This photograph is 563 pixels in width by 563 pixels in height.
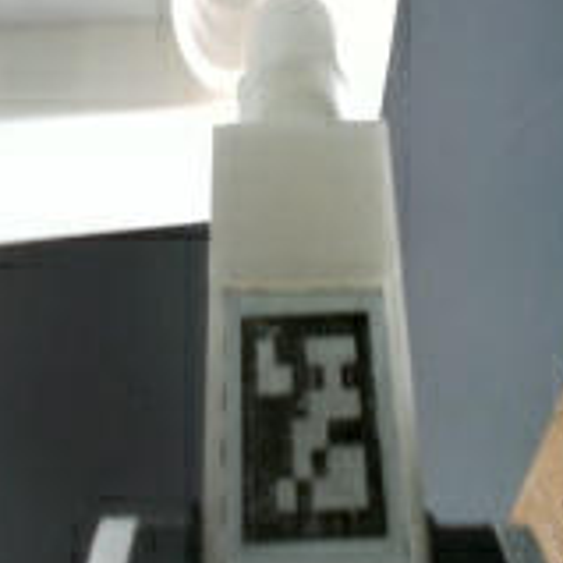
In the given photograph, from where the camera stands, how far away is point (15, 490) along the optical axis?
0.900ft

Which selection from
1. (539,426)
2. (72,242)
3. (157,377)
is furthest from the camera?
(539,426)

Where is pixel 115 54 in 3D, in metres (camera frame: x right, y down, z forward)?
(-0.050, -0.038, 0.166)

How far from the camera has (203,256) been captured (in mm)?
228

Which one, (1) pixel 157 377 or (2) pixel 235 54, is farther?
(1) pixel 157 377

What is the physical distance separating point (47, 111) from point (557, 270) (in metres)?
0.23

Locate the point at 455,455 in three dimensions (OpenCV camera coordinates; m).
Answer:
(0.101, 0.057, 0.327)

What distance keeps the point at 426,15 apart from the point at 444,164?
4.4cm

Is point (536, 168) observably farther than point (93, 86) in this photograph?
Yes

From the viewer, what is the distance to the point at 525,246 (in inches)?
10.13

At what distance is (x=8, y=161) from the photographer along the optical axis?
6.19 inches

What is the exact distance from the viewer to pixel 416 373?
11.26 inches

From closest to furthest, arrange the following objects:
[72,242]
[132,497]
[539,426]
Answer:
[72,242]
[132,497]
[539,426]

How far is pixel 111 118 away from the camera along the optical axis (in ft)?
0.52

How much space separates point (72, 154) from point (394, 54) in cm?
11.1

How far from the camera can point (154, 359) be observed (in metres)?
0.25

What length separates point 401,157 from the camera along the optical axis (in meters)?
0.22

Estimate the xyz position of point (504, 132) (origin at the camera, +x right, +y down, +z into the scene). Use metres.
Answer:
(0.089, -0.033, 0.225)

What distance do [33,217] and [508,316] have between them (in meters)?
0.22

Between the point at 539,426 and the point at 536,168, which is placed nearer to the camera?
the point at 536,168

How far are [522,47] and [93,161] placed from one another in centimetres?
15.4

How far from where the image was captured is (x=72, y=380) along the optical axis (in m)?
0.25
